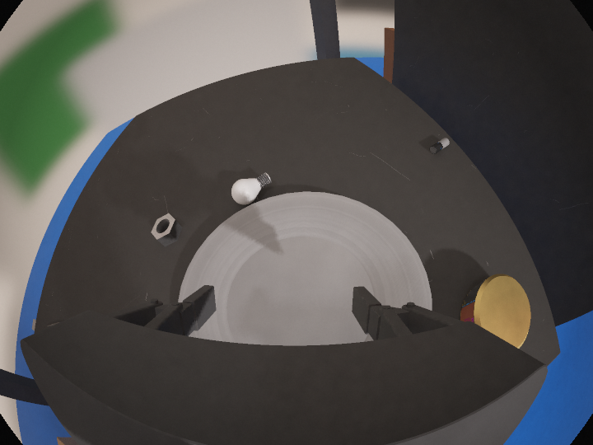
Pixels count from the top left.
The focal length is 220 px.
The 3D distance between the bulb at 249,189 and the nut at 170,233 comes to 12 cm.
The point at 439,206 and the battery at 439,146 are 12 cm apart.
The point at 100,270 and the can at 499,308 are 54 cm apart.
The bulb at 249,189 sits 27 cm from the camera.
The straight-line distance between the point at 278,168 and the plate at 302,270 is 17 cm.
